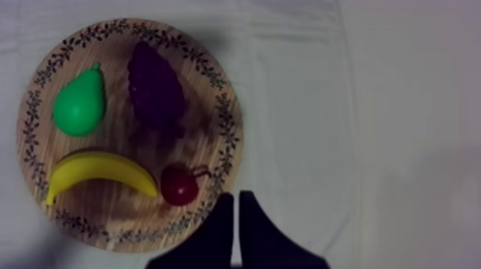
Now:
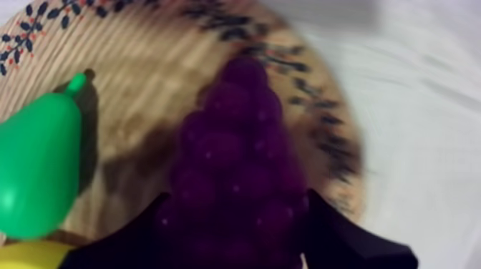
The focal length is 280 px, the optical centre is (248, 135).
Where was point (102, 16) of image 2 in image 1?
[100, 40]
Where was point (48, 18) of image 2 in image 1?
[75, 44]
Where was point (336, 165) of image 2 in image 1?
[211, 79]
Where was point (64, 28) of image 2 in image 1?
[84, 47]
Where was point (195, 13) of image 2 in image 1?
[137, 32]
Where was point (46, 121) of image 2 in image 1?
[90, 78]
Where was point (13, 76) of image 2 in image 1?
[60, 72]
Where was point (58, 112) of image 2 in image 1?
[93, 75]
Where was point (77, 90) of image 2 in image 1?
[97, 69]
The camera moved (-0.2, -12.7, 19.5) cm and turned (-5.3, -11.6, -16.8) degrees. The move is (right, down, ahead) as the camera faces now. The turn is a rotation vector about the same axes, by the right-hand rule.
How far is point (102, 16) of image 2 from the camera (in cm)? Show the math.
In image 1: (100, 40)
Lens distortion: too large to triangulate
Estimated depth: about 12.3 cm
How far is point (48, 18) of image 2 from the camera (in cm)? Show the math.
In image 1: (75, 44)
Lens distortion: too large to triangulate
Estimated depth: about 11.5 cm
